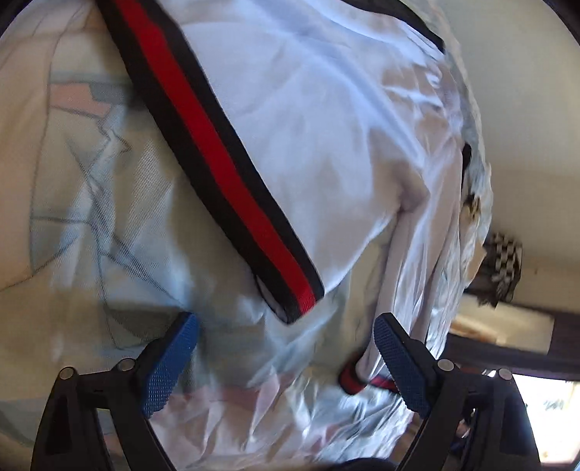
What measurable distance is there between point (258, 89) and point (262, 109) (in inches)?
0.53

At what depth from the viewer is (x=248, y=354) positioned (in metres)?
0.133

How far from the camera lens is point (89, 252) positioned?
7.6 cm

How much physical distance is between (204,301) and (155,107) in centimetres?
10.2

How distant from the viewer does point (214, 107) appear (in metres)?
0.100

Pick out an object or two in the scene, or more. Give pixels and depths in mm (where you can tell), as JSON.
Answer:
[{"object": "patterned bedspread", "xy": [96, 216], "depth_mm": 78}, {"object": "white shorts", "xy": [328, 112]}]

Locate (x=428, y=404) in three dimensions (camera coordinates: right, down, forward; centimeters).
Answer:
(4.5, 5.3, 5.1)

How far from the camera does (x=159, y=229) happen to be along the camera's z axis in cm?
9.9

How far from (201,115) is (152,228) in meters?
0.058

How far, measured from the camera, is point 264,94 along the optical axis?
12.5 cm

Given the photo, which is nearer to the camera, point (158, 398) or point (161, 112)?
point (158, 398)

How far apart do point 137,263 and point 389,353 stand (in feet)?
0.399

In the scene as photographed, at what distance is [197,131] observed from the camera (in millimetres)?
98

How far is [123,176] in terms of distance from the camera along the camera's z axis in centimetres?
8.4

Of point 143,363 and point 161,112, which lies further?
point 161,112

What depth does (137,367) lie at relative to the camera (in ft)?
0.194

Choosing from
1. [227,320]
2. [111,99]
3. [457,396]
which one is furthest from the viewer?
[227,320]

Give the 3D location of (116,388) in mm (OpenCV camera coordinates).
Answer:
(-53, 45, 45)
